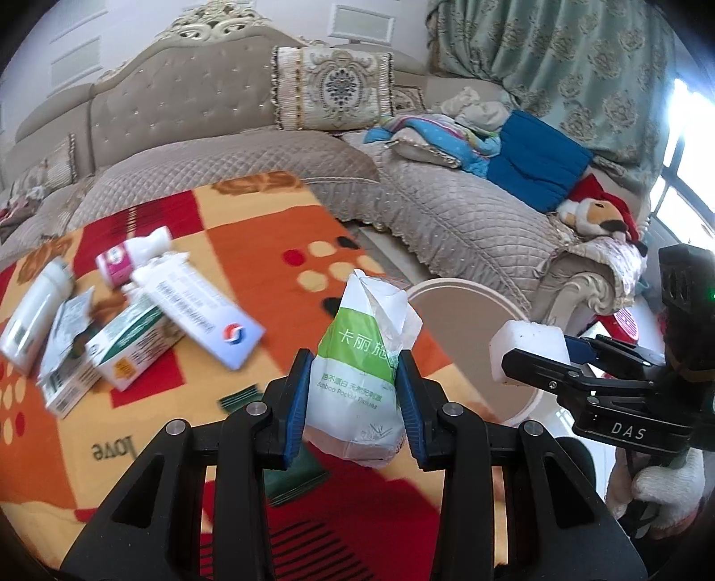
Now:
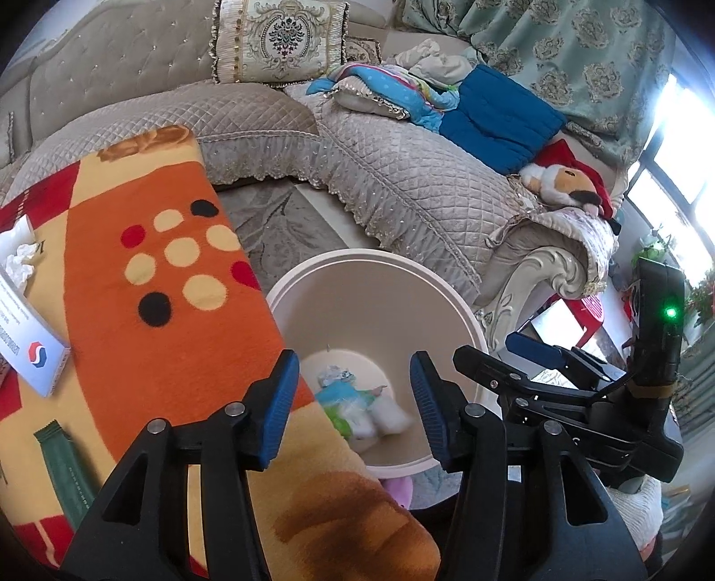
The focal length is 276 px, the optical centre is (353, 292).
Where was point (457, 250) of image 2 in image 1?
[511, 282]
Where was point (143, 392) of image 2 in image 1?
hidden
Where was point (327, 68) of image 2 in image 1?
[380, 118]
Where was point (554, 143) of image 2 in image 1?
[584, 178]
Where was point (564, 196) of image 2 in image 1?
[595, 227]
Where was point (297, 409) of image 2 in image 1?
[441, 367]
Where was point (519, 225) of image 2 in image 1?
[559, 256]
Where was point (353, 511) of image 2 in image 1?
hidden
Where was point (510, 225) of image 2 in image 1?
[552, 257]
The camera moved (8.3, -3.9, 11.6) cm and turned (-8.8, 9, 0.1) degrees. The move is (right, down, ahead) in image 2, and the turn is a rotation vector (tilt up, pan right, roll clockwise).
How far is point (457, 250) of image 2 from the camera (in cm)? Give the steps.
Match in image 1: (511, 282)
Lens distortion: too large to triangulate
Depth ≈ 62.0 cm
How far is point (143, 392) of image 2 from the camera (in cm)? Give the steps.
Match in image 1: hidden, so can't triangulate
Depth ≈ 12.8 cm
